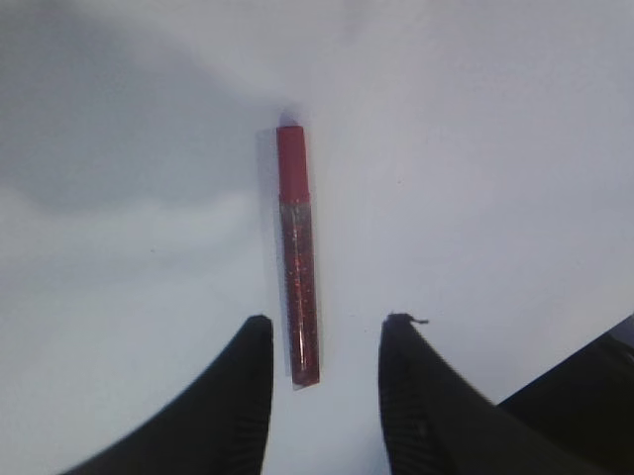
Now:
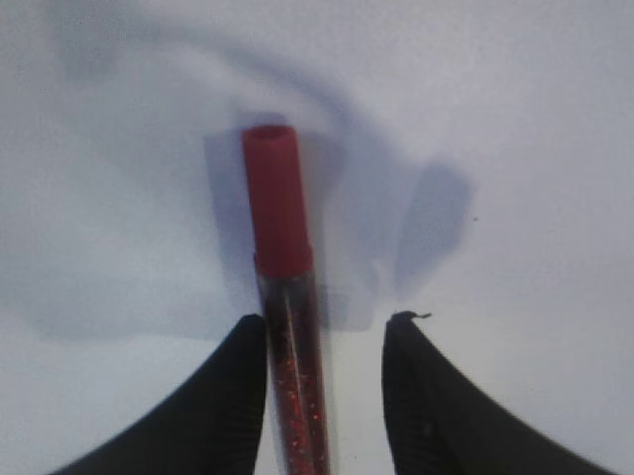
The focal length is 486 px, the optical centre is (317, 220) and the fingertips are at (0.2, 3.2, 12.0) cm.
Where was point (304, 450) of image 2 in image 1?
[301, 322]
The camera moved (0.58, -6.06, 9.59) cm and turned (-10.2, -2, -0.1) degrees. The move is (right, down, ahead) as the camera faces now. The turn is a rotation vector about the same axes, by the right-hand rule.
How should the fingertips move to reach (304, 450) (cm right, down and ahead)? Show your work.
In image 1: (301, 322)
Lens distortion: small
Without the rotation = (301, 322) rotated by (10.2, 2, 0.1) degrees = (318, 234)
Parallax in y = 234 − 450 = -216 px
Pixels from centre = 234 − 220 = 14 px
Depth = (focal length × move down − pixels from centre × move ahead) / parallax = (486 × (-6.06) − 14 × 9.59) / (-216) = (-2945.16 − 134.26) / (-216) = -3079.42 / (-216) = 14.3 cm
Right of the camera = (x − centre x) × depth / focal length = (304 − 317) × 14.3 / 486 = -0.4 cm
Down from the camera = (y − centre y) × depth / focal length = (450 − 220) × 14.3 / 486 = 6.8 cm
From the fingertips = (right, down, depth) − fingertips = (-0.4, 6.8, 14.3) − (0.2, 3.2, 12.0) = (-0.6, 3.6, 2.3) cm
If I closed now, would that point be between the fingertips? no
